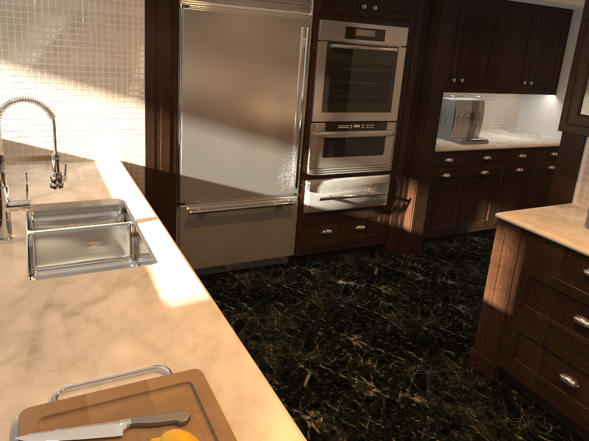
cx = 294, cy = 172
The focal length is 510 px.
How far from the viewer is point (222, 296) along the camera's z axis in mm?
3396

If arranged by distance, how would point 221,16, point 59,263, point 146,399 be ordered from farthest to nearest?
point 221,16, point 59,263, point 146,399

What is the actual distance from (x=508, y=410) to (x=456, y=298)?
3.72 feet

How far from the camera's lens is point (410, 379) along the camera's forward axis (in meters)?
2.70

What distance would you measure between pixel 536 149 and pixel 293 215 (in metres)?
2.57

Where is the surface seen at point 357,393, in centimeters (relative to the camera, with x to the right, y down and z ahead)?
(32, 111, 256)

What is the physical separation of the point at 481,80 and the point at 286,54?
2151 millimetres

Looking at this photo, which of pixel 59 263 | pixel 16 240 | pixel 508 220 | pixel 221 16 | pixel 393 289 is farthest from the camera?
pixel 393 289

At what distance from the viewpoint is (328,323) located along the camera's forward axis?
3.17m

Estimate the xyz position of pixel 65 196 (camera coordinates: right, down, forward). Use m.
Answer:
(-1.08, 0.11, 2.38)

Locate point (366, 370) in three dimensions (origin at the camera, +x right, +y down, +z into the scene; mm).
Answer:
(387, 1072, 2744)

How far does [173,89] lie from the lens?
3.12m

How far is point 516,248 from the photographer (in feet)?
8.40

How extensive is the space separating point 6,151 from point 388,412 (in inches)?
95.6

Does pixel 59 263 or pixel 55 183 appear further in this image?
pixel 59 263

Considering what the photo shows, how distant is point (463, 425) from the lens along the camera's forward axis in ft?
7.86

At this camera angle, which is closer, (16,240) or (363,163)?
(16,240)

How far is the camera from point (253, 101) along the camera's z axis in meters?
3.38

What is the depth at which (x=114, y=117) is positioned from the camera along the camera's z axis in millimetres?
3009

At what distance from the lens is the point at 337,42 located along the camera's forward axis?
3582 mm

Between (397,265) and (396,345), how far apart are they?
1157 millimetres

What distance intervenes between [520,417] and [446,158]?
2.24 metres

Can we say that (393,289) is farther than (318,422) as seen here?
Yes
